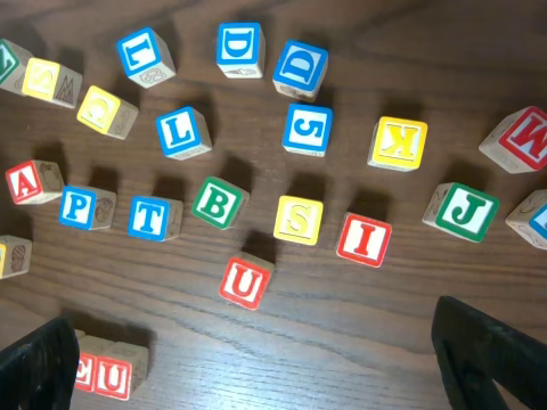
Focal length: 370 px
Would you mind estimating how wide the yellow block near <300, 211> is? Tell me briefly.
It measures about 29 millimetres.

